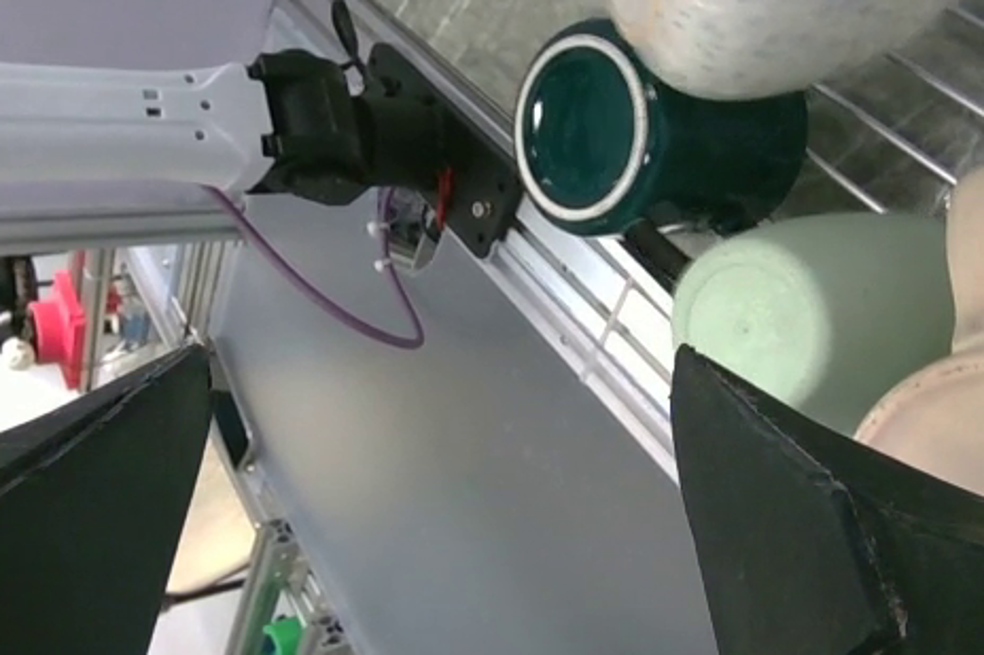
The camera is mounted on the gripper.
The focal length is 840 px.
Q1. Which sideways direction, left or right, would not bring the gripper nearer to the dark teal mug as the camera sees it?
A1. Left

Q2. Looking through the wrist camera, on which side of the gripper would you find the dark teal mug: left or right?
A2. Right

